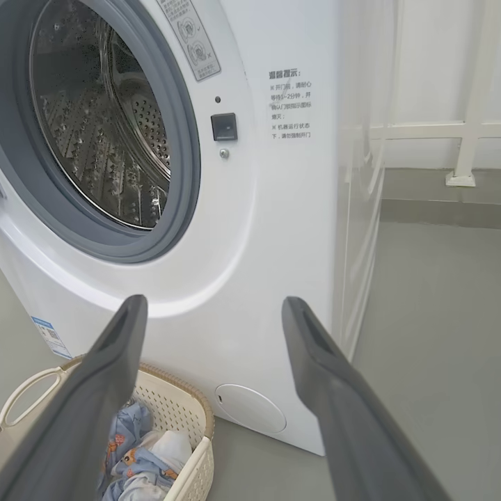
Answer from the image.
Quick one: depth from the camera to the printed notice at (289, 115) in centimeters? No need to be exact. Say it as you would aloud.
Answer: twenty-five centimetres
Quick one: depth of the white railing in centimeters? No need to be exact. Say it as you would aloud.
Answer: ninety-one centimetres
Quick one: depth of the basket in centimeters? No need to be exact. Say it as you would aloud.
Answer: fifty-one centimetres
